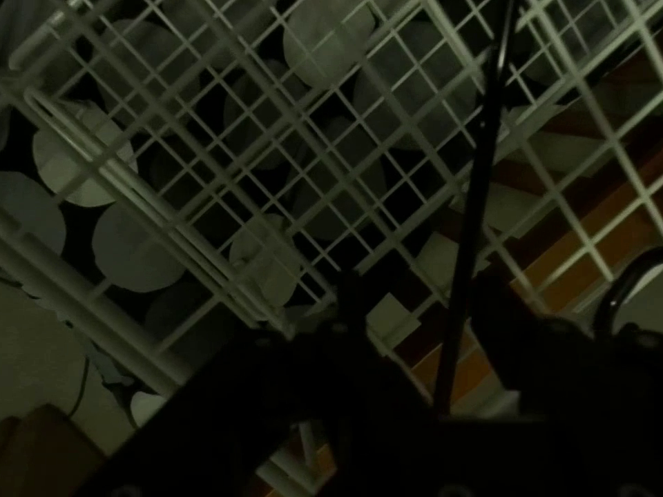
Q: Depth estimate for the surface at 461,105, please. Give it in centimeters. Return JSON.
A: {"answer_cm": 50.4}
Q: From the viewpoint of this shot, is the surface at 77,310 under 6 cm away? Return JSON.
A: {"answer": false}
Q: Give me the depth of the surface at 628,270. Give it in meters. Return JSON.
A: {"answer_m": 0.200}
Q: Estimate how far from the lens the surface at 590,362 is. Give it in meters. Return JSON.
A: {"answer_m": 0.108}
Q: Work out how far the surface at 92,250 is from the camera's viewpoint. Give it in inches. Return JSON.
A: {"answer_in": 19.3}
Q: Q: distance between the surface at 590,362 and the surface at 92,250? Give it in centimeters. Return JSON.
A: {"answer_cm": 47.9}
